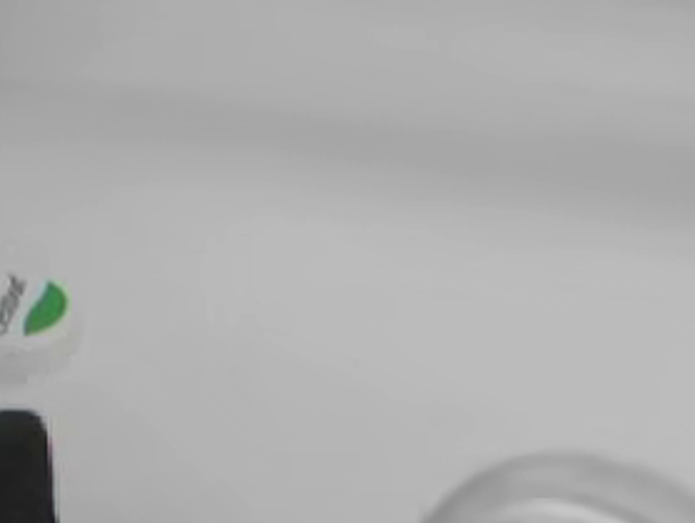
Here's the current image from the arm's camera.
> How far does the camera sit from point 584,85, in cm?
Around 49.0 centimeters.
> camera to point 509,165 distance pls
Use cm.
Around 43.8 centimeters.
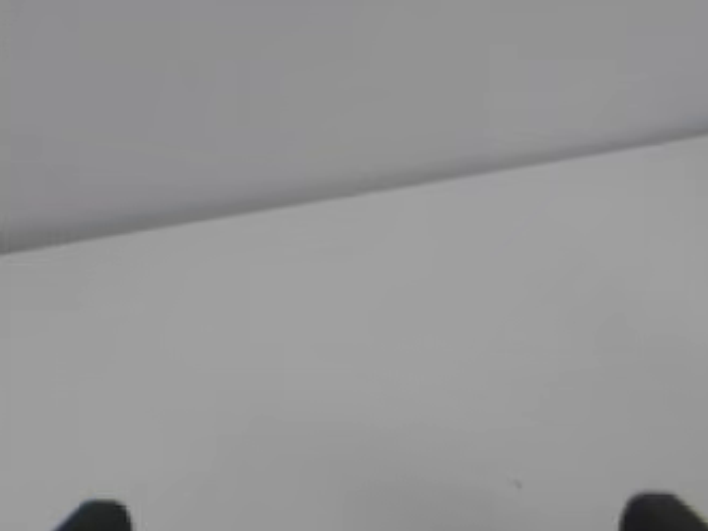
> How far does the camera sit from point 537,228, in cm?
Around 47.6 centimeters.
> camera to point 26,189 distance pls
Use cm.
Around 42.6 centimeters.
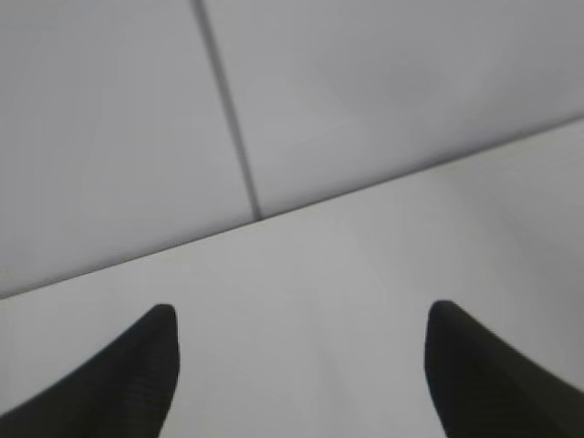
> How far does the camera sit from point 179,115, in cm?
Around 28.2 centimeters.
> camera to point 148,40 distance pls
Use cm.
Around 23.7 centimeters.
